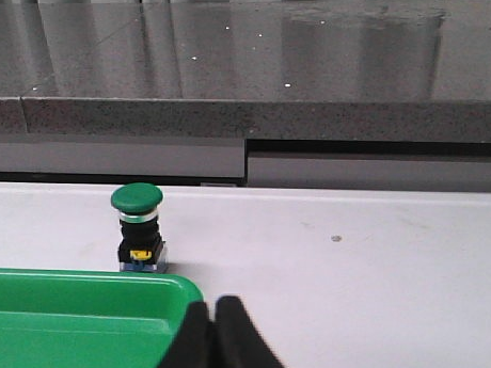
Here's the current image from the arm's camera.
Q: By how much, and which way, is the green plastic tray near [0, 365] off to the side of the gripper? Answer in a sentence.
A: My estimate is 139 millimeters left.
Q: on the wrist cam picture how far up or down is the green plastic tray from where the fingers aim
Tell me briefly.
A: 152 millimeters down in the wrist view.
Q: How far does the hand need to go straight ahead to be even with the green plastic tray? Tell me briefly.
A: Approximately 184 millimeters.
